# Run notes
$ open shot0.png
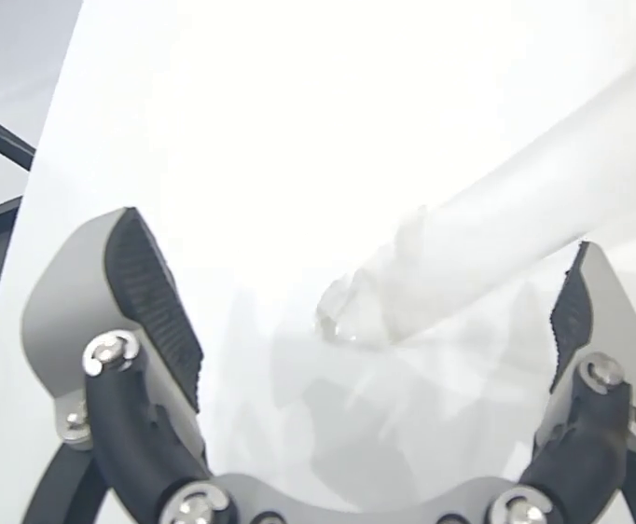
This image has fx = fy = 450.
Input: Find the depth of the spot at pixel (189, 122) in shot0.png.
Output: ~24.3 cm
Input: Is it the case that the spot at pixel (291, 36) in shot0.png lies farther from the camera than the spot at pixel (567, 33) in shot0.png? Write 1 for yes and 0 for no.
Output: 1
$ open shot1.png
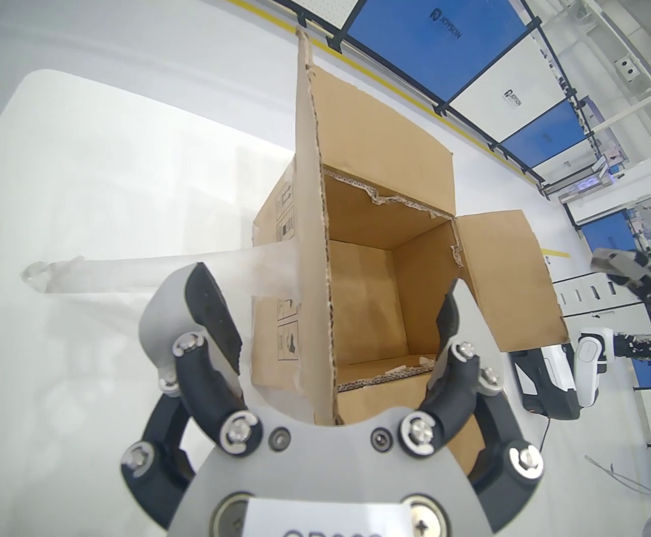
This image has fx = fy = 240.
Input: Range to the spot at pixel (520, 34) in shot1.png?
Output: ~192.9 cm
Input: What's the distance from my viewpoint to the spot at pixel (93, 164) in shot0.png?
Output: ~25.5 cm
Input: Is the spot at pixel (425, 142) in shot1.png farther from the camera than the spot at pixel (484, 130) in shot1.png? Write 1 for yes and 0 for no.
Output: 0
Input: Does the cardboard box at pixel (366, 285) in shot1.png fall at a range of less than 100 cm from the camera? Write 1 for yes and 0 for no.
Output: 1
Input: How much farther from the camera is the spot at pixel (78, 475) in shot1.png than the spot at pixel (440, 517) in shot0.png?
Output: 13.6 cm
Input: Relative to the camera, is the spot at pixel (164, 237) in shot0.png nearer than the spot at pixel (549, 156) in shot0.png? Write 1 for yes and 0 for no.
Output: 0
